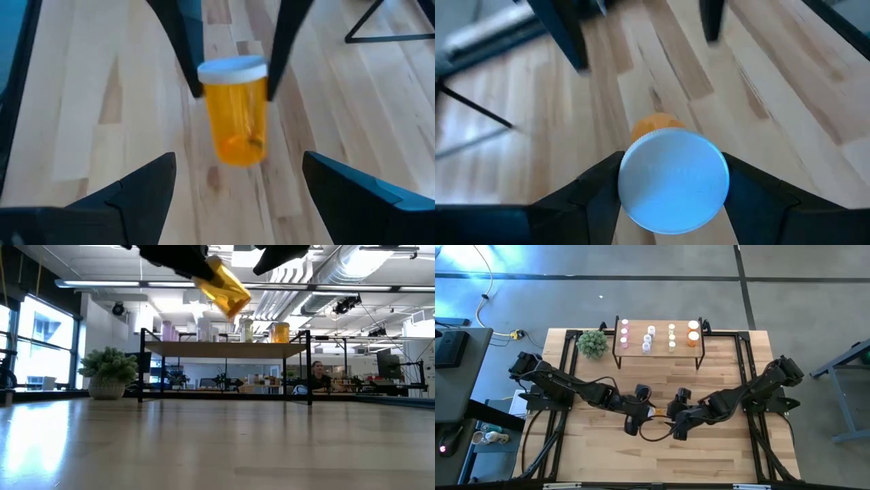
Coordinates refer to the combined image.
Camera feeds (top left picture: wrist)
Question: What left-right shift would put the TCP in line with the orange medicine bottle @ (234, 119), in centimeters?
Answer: 0.3 cm left.

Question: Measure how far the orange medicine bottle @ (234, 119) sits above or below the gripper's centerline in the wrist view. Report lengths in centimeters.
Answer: 1.0 cm up.

